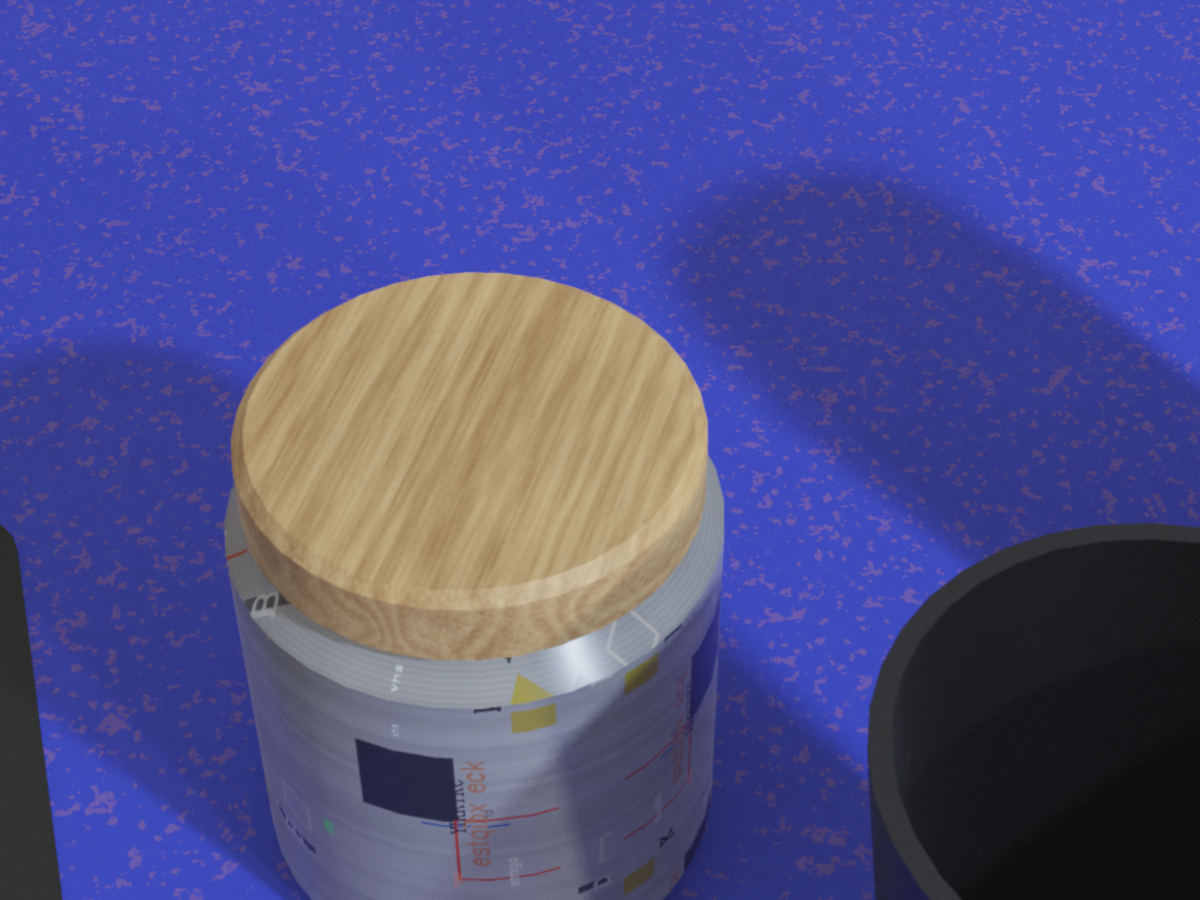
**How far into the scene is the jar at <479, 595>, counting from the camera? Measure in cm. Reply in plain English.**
Somewhere near 32.3 cm.

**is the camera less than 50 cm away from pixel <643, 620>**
Yes

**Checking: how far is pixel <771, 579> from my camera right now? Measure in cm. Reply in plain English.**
It's roughly 45.2 cm from the lens.

